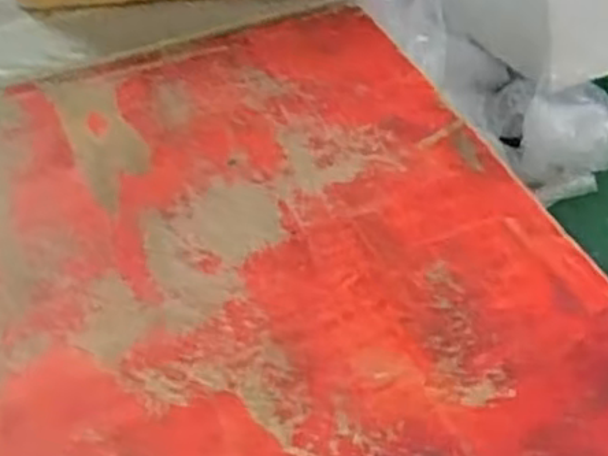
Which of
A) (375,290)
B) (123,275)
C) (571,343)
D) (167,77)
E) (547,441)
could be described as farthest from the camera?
(167,77)

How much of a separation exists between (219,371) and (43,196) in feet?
0.84

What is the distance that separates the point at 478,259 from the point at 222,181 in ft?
0.72

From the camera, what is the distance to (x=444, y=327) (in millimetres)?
495

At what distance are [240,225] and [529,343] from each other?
22.8cm

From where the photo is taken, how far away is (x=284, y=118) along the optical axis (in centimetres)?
72.0

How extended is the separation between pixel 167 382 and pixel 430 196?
8.33 inches

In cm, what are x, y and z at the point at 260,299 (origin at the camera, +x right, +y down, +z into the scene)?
(-2.4, 4.3, 54.3)

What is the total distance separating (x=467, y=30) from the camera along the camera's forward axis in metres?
1.95

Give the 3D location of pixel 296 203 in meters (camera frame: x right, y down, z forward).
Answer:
(-0.004, -0.018, 0.617)

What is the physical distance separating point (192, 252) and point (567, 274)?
24.8cm

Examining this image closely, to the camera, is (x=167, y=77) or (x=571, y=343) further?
(x=167, y=77)

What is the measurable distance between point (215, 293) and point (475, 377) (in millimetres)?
178

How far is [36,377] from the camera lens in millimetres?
531

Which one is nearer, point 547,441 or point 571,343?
point 547,441

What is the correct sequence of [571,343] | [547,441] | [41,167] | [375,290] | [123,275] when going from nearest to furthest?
[547,441] < [571,343] < [375,290] < [123,275] < [41,167]

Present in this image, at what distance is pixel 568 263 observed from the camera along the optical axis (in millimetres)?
509

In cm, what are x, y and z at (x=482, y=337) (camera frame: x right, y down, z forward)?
(10.2, 6.3, 48.3)

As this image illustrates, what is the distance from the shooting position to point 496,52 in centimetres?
202.8

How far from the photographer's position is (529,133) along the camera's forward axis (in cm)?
177.3

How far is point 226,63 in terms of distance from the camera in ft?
2.72

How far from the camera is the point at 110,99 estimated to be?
0.81 metres
